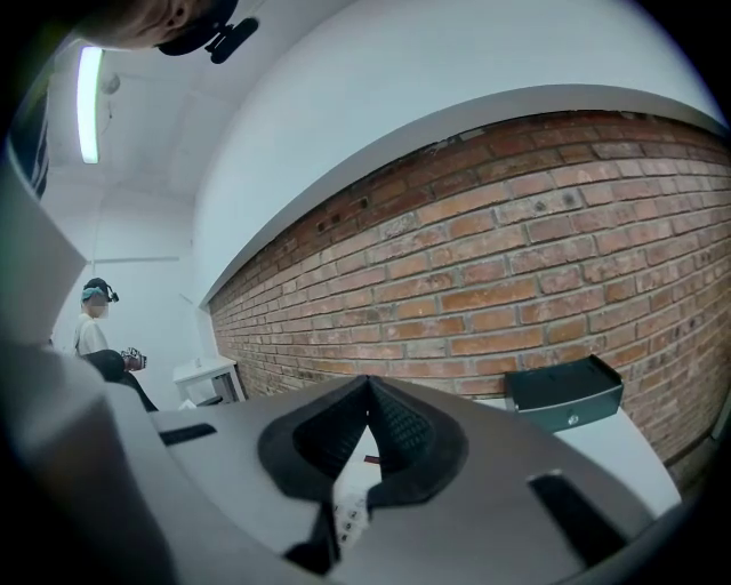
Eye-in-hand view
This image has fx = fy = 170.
In the comparison between the spot at pixel <223, 315> and the spot at pixel <507, 264>, the closer to the camera is the spot at pixel <507, 264>.
The estimated depth of the spot at pixel <252, 171> from the camera is 0.65 m.
The image puts the spot at pixel <385, 240> at a depth of 0.49 m.
The camera is separated from the spot at pixel <367, 193> by 0.51 m.
As far as I can tell, the spot at pixel <255, 152> is 0.65 m from the camera.
From the lens, the spot at pixel <460, 175> is about 0.37 m away.
